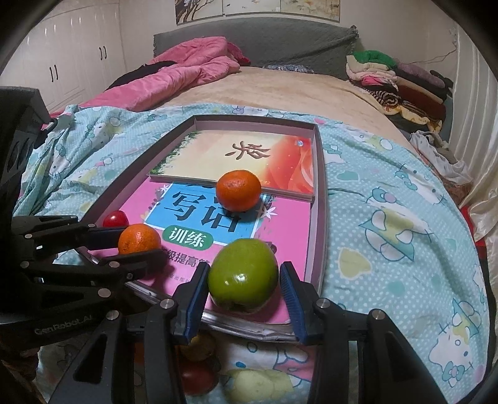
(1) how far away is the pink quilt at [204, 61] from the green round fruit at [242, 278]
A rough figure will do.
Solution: roughly 61 inches
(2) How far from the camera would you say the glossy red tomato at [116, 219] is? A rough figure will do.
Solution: roughly 6 inches
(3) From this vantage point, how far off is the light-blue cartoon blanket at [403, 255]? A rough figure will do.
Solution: roughly 6 inches
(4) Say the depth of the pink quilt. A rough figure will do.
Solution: roughly 41 inches
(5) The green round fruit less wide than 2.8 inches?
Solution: yes
